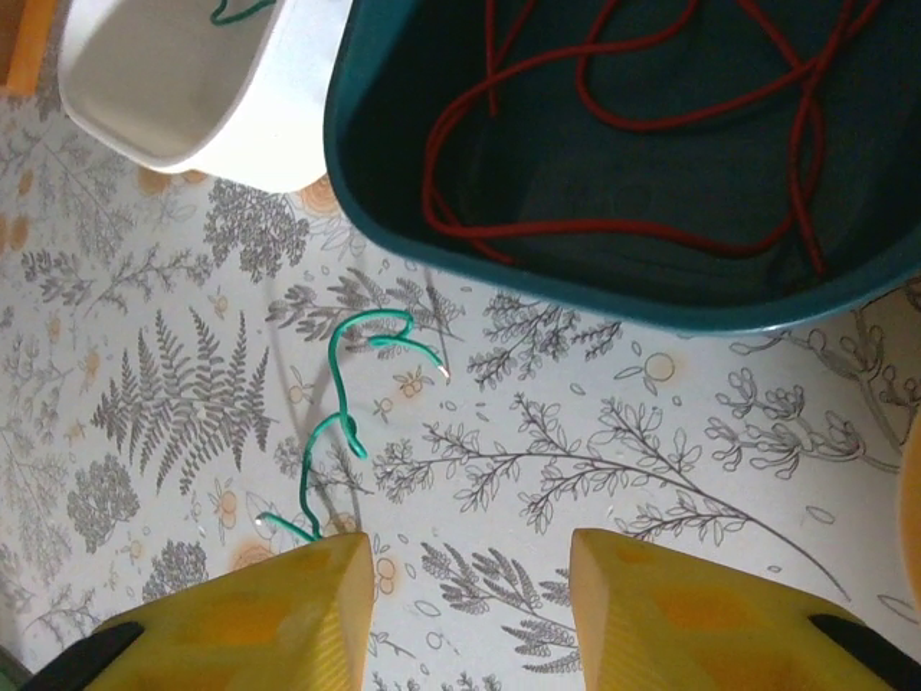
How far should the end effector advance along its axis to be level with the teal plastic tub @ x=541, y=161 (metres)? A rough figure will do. 0.14 metres more.
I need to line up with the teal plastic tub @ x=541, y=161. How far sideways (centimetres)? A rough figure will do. My estimate is 3 centimetres right.
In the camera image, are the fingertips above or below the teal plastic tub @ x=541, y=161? In the camera image, the fingertips are below the teal plastic tub @ x=541, y=161.
